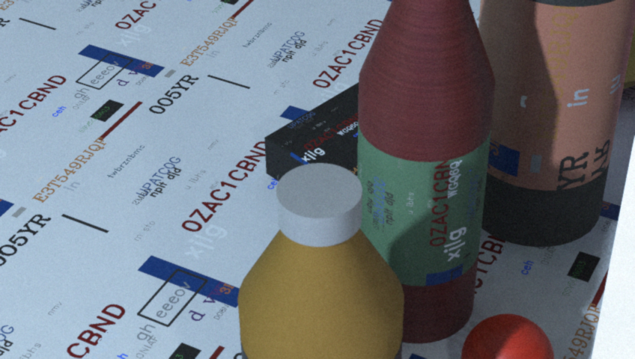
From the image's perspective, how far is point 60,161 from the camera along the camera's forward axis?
2.335ft

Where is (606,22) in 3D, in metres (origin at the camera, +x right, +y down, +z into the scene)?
(0.135, -0.074, 0.563)

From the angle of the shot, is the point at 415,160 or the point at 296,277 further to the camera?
the point at 415,160

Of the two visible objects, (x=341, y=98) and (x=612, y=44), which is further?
(x=341, y=98)

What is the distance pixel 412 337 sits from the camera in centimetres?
59.3

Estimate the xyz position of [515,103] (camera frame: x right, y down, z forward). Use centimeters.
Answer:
(9.8, -3.8, 59.6)

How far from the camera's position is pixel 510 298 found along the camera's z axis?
619mm

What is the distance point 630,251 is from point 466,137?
7.34 inches

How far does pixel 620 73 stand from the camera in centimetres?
59.5

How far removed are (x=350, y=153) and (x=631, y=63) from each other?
0.725 feet

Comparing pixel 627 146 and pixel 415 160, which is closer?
pixel 415 160

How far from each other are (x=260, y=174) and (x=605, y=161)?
19.6 cm

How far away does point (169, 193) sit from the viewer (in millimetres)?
688

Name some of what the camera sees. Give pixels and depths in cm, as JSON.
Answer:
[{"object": "bottle", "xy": [320, 277], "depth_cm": 42.2}]

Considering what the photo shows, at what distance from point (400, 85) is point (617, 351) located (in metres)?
0.178

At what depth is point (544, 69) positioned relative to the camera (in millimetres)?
577

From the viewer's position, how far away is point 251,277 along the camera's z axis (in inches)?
17.53

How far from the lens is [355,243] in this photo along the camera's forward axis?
1.401ft
